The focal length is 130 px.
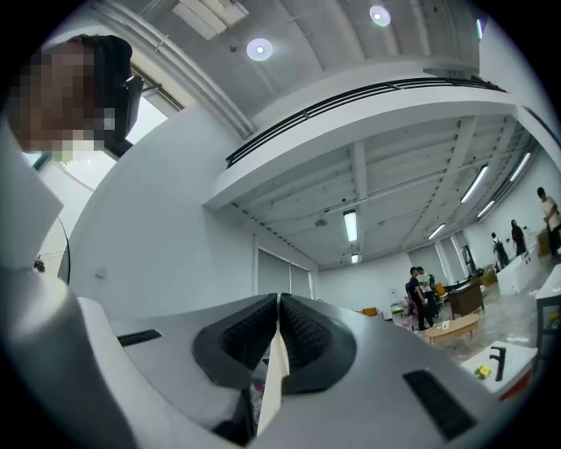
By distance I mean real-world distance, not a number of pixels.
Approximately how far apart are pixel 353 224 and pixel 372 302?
166.52 inches

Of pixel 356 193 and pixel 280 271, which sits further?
pixel 280 271

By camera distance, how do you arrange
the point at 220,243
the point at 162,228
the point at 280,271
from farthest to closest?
the point at 280,271 → the point at 220,243 → the point at 162,228

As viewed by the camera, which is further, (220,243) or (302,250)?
(302,250)

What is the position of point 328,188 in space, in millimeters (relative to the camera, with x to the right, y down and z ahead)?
(703, -594, 1856)

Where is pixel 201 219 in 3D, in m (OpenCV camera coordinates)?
(-1.044, -0.112, 1.589)

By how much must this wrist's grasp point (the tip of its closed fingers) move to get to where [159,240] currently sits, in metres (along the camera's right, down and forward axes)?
(-1.212, 0.073, 0.957)

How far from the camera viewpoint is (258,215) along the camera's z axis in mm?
2358

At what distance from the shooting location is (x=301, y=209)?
2.267 metres

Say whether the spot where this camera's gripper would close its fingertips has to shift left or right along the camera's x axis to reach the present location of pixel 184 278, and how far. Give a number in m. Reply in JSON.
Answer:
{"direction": "left", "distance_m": 1.022}

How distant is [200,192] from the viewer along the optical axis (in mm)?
1666

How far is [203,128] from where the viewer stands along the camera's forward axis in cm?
193.0

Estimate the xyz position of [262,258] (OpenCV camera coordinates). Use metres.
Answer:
(-0.387, 0.640, 2.766)

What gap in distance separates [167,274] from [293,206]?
195.2 cm

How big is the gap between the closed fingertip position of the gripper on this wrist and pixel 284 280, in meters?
3.455

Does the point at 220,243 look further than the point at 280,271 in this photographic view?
No

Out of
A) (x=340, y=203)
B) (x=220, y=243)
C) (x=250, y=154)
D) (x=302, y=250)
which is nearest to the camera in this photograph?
(x=250, y=154)

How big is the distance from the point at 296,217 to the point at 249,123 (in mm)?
2498

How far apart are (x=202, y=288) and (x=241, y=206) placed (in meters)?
1.350

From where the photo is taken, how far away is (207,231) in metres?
1.632

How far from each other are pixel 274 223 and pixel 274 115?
2.543 meters

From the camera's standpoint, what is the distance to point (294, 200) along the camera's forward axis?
2.065 m

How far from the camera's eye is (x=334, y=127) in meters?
0.928

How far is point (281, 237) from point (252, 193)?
153.1cm

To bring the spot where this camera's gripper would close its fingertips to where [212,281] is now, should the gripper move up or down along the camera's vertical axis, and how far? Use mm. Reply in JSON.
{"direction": "down", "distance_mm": 616}

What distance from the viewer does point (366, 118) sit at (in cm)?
81.6

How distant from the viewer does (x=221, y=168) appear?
216.6 centimetres
